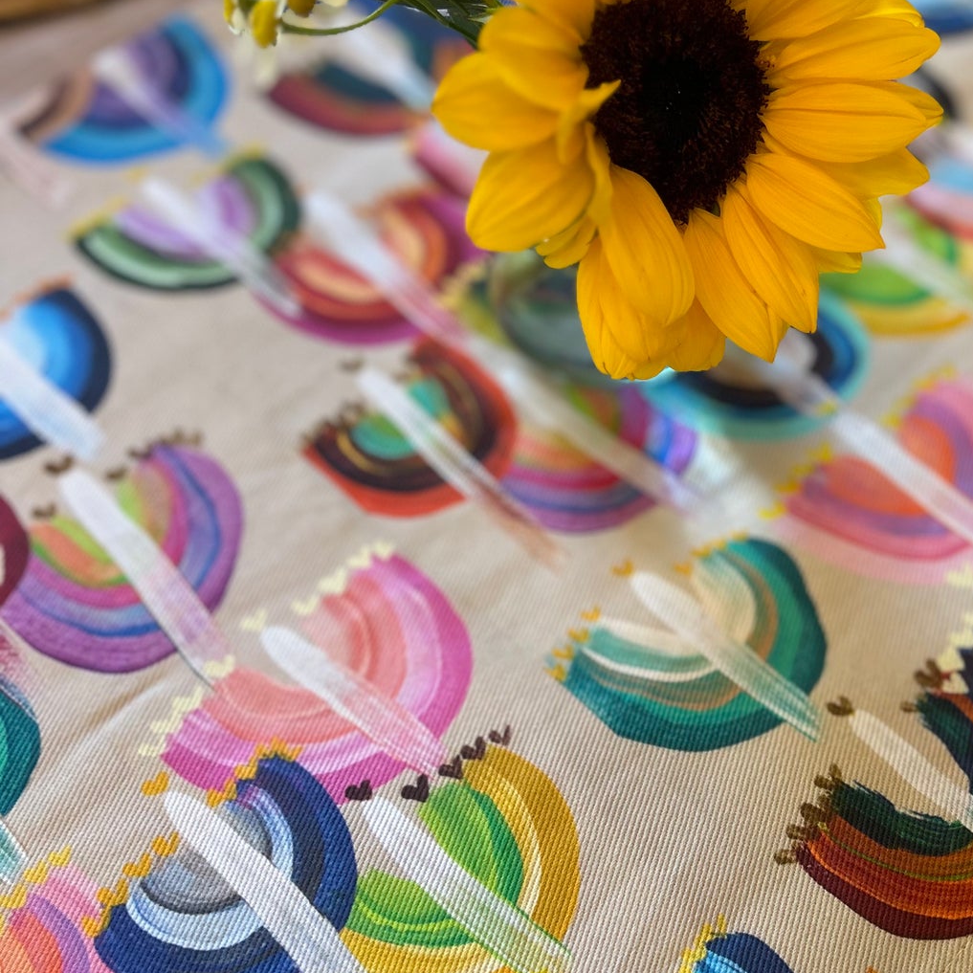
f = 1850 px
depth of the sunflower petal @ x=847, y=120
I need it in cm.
36.8cm
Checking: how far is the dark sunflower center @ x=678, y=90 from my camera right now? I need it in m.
0.361m
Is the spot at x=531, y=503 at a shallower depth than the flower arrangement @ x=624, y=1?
No
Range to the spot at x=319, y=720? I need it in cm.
39.8cm
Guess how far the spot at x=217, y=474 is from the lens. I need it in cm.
43.7cm
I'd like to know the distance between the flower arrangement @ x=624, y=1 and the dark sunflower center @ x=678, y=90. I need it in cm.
2.2cm
